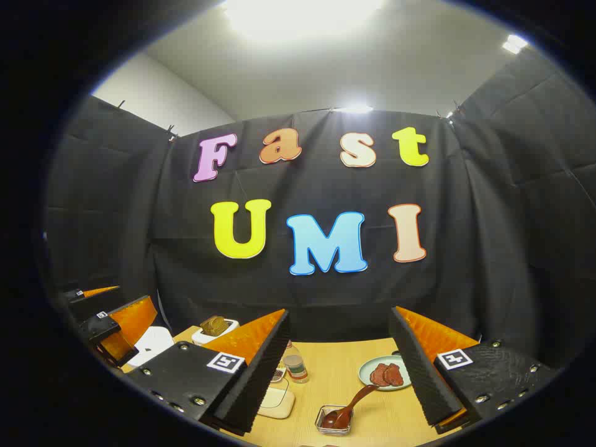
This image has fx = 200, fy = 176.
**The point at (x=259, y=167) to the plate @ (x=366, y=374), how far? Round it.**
Around 1.16 metres.

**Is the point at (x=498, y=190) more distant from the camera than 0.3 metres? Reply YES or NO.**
YES

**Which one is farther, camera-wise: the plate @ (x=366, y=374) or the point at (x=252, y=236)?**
The point at (x=252, y=236) is farther.

